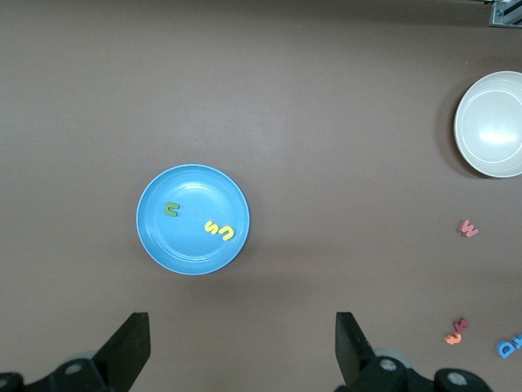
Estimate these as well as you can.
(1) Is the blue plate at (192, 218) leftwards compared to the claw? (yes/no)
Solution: yes
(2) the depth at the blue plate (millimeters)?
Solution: 576mm
